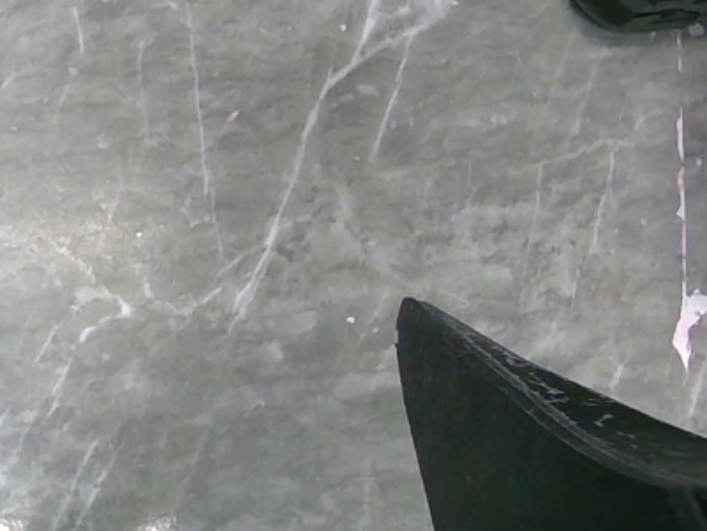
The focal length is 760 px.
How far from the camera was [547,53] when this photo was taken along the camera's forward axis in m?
0.355

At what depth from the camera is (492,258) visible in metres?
0.344

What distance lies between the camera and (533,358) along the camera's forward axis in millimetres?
347

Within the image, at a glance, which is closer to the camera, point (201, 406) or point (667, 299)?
point (201, 406)

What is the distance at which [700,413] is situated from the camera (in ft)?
1.198

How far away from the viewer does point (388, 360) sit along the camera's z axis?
33.0cm

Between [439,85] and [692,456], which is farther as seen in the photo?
[439,85]

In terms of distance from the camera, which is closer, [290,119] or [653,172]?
[290,119]

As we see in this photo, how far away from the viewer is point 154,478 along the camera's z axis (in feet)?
0.994

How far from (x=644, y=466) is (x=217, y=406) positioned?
251 mm

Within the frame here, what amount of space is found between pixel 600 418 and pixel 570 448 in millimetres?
11

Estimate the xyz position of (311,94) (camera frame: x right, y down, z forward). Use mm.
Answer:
(-19, -74, 327)

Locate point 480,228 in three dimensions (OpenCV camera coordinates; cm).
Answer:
(5.3, -1.6, 34.3)

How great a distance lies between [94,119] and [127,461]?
0.463 ft

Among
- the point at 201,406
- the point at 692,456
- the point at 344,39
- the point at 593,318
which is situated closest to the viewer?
the point at 692,456

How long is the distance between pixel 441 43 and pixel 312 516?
20.9 centimetres

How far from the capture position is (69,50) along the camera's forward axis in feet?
0.985

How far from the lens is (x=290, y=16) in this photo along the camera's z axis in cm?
32.6

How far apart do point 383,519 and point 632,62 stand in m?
0.230

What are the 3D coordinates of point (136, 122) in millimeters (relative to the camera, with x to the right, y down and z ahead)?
(-91, -60, 306)

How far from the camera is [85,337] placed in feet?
0.977

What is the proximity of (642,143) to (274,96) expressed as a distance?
16.7cm

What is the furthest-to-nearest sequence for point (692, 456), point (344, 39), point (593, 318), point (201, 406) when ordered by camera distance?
point (593, 318) > point (344, 39) > point (201, 406) > point (692, 456)
